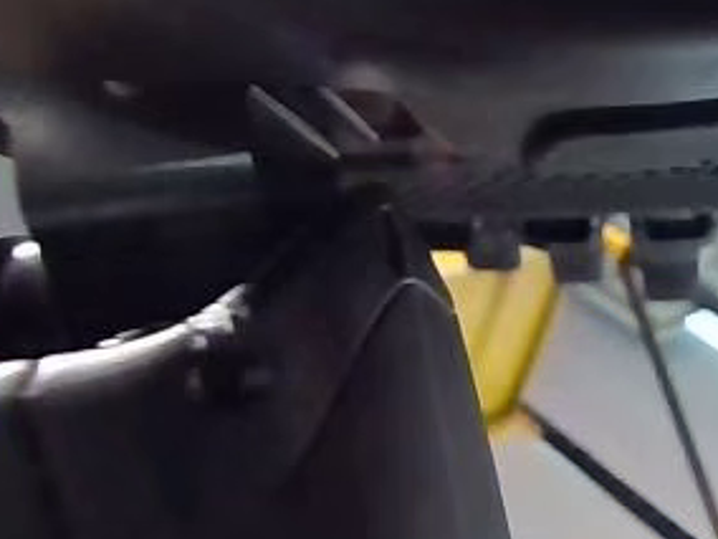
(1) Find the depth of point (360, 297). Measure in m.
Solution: Maybe 0.067 meters.
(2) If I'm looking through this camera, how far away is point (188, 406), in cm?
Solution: Around 5.8 centimeters.
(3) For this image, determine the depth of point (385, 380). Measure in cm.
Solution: 6.8 centimeters.
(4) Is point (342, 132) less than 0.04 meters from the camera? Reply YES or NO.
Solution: NO
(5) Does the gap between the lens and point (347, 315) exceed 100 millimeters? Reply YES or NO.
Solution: NO
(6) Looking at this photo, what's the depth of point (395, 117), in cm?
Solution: Somewhere near 7.1 centimeters.
